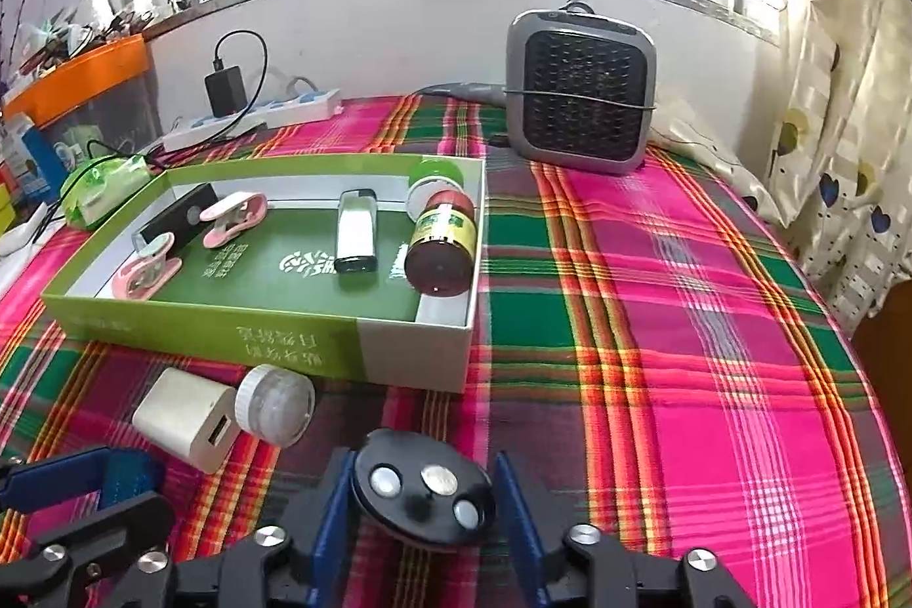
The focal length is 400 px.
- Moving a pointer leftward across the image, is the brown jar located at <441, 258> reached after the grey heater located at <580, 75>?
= yes
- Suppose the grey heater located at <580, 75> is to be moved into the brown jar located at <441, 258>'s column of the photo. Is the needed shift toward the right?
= no
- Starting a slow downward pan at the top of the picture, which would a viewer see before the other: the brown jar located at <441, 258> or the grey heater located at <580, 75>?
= the grey heater
